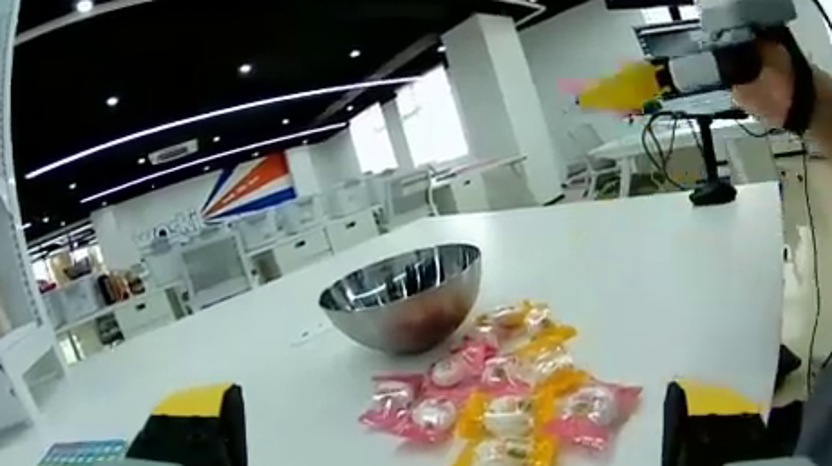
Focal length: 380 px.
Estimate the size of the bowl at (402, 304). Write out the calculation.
Actual size ~ 16.1 cm
Edge pixels: (334, 325), (479, 284)
Apparent size = sqrt((479 - 334)**2 + (325 - 284)**2) = 151 px
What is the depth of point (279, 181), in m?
6.37
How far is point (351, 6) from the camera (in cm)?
356.2
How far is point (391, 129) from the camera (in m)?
5.99
